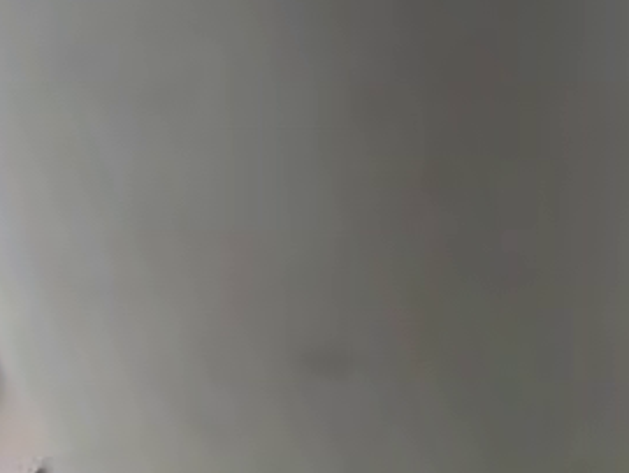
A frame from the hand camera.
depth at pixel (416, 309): 0.047 meters.
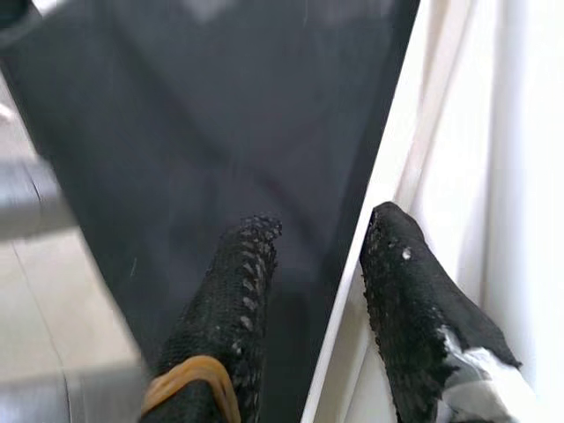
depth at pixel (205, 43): 0.177 meters.
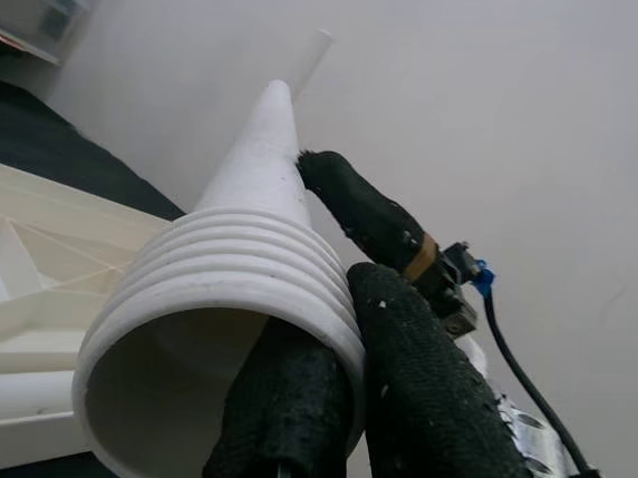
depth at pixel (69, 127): 0.911 meters.
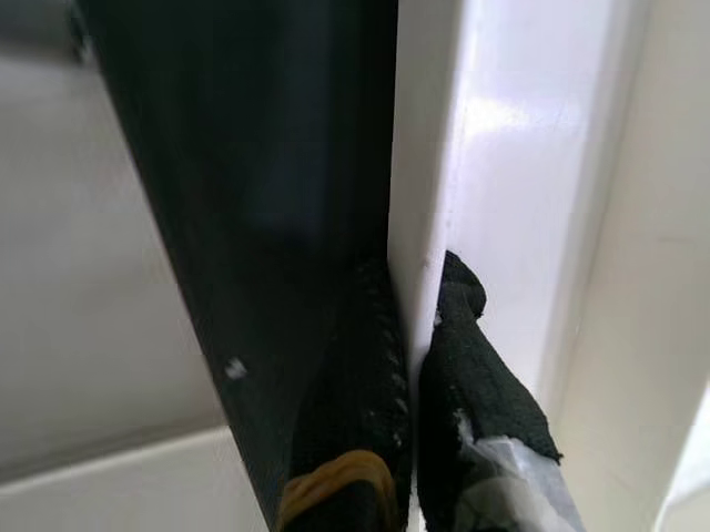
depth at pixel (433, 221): 0.063 meters.
